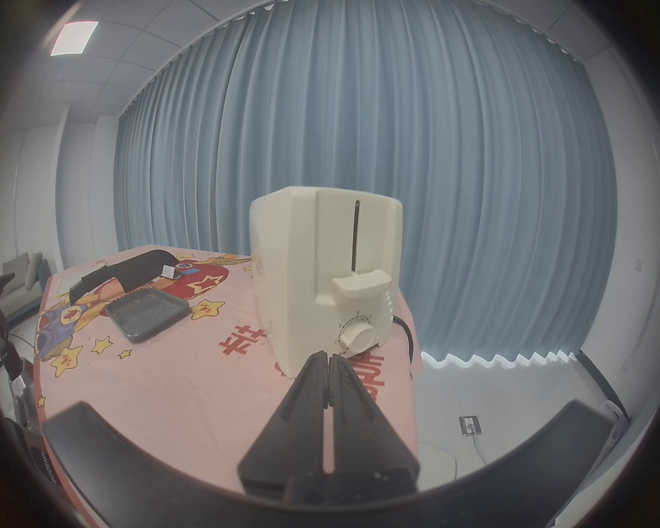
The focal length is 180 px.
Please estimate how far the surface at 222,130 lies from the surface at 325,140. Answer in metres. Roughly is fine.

0.74

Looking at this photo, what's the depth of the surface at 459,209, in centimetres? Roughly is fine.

78

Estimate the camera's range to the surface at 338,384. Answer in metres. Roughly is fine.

0.07

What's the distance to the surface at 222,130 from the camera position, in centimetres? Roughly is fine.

92

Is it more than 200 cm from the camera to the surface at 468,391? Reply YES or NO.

NO

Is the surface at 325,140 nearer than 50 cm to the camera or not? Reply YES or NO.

NO

